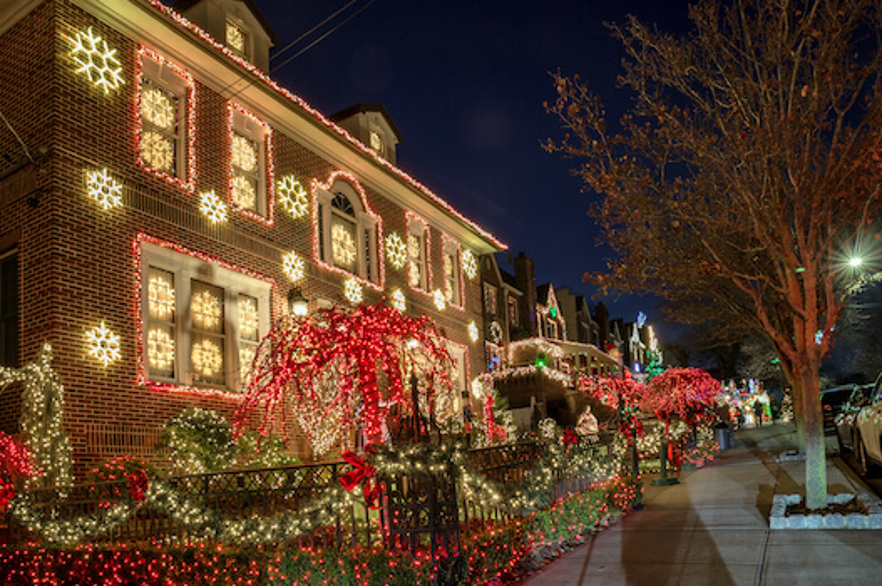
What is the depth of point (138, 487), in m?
8.062
